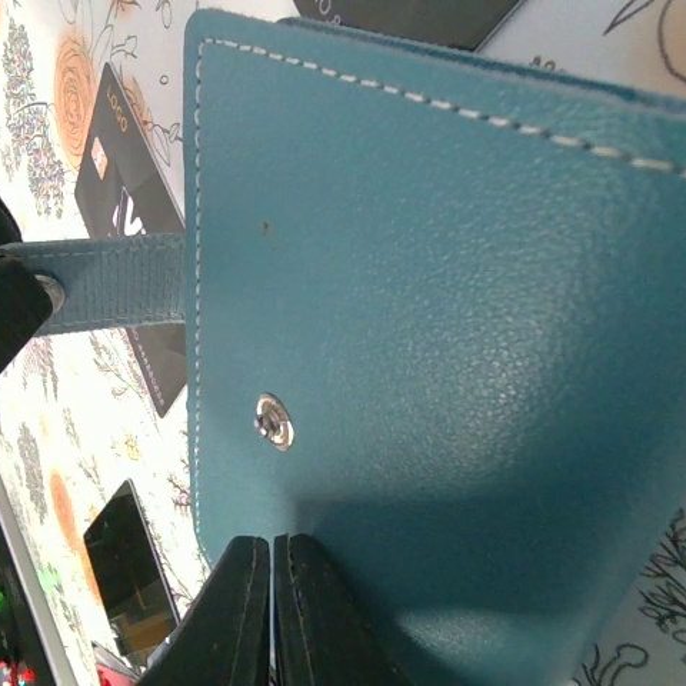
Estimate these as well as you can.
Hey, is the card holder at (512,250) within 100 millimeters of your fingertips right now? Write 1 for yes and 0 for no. 1
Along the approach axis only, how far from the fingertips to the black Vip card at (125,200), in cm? Roughly 9.8 centimeters.
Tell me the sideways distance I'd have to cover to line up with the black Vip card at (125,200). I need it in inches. My estimate is 1.8 inches left.
